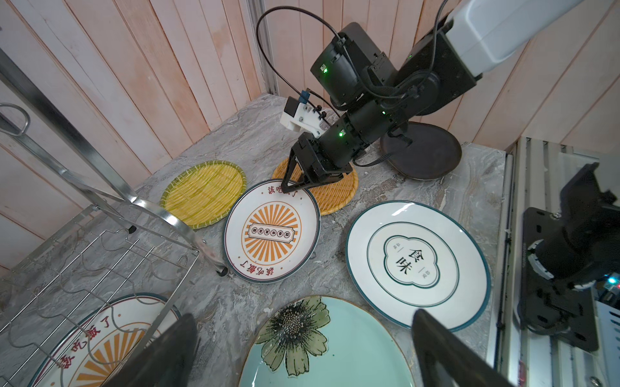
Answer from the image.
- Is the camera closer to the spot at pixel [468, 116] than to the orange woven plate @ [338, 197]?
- no
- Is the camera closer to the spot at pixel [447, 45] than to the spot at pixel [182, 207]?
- yes
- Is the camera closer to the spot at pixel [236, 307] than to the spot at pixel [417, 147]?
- yes
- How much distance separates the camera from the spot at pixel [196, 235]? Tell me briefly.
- Close to 28.5 cm.
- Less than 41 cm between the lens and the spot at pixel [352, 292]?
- yes
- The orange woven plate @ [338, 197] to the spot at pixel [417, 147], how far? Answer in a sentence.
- The distance is about 23.3 cm.
